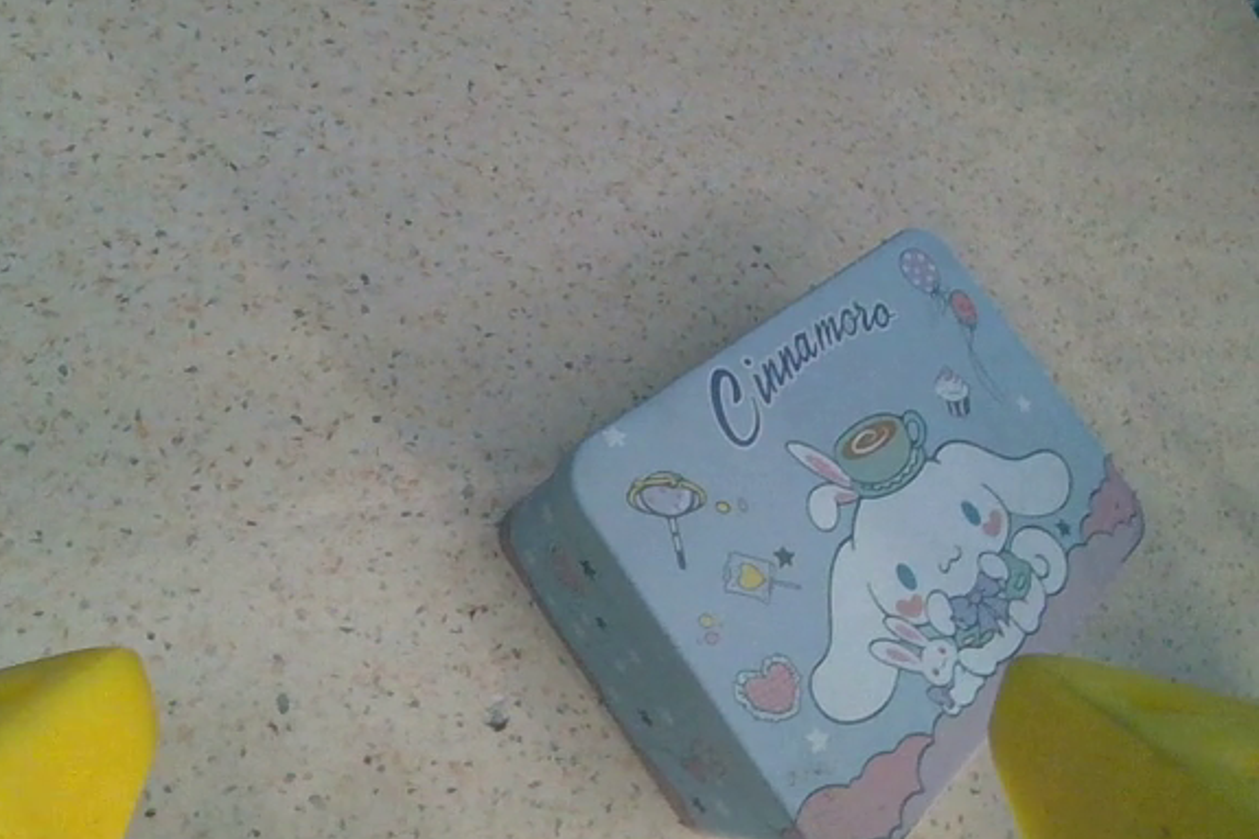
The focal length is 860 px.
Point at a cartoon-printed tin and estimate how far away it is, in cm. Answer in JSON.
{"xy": [793, 566], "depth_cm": 23.1}
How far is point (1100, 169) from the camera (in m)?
0.482
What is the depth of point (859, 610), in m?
0.233
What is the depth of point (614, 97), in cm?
37.6
